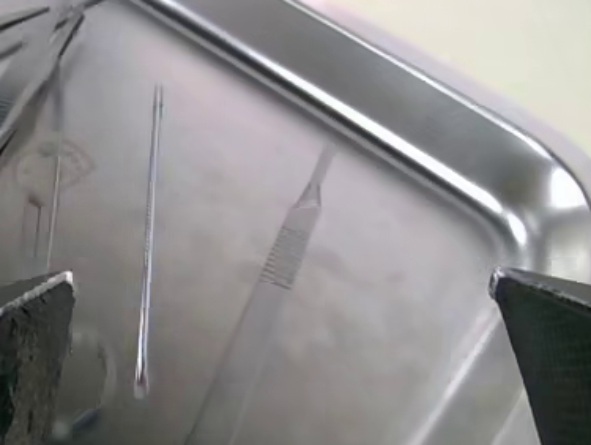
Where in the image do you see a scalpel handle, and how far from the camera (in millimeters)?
(256, 305), 172 millimeters

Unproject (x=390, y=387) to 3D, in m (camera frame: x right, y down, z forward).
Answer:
(0.025, 0.044, 0.166)

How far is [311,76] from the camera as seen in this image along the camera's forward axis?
22.9cm

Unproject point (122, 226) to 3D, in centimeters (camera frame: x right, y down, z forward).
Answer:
(-5.1, 0.1, 17.8)

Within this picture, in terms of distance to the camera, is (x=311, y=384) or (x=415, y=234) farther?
(x=415, y=234)

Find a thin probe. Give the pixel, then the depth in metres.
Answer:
(148, 224), 0.181 metres

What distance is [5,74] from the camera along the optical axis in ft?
0.684

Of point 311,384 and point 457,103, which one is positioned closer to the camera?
point 311,384

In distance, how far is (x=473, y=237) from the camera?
0.680ft

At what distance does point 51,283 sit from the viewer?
0.285ft

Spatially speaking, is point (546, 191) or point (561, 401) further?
point (546, 191)

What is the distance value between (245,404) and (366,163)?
0.101m

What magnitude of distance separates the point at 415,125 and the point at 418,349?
0.081 m

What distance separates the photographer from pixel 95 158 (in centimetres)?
19.3

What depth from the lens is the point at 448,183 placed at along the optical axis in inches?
8.50

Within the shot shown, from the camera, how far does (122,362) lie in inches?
5.93

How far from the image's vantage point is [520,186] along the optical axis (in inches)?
8.21

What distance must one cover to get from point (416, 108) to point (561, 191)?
0.054 meters

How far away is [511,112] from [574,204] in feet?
0.119
